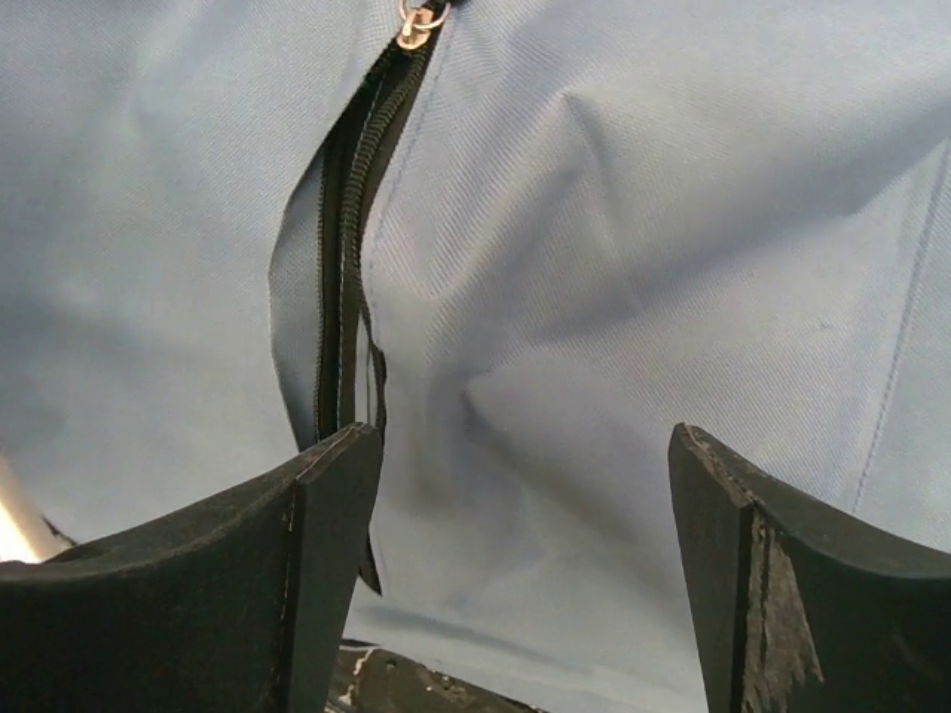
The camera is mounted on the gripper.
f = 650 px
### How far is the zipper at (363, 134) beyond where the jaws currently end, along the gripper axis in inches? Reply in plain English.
Still 2.6 inches.

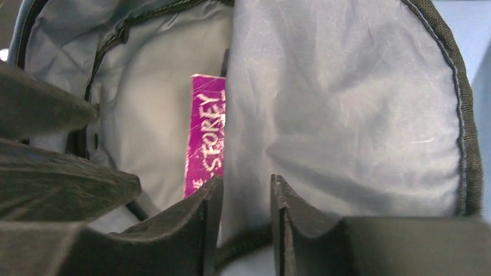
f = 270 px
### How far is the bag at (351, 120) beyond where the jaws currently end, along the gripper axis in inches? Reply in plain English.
Still 1.8 inches.

